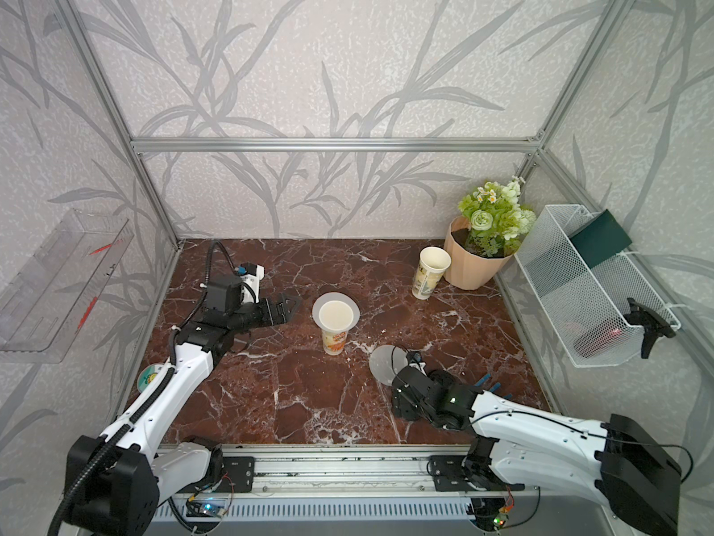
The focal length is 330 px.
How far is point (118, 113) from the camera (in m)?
0.879
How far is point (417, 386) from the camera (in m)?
0.651
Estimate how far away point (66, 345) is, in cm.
60.2
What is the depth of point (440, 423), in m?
0.611
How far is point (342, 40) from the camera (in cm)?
78.4
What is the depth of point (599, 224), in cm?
73.9
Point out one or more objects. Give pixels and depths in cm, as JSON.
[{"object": "dark green card", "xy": [599, 239], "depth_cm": 73.5}, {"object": "green white artificial flowers", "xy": [498, 220], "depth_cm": 87.9}, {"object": "white wire mesh basket", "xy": [597, 297], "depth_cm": 64.5}, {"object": "pink flower pot", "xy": [464, 268], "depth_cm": 99.3}]
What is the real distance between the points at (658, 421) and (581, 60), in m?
0.821
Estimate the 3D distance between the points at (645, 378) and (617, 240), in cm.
29.1
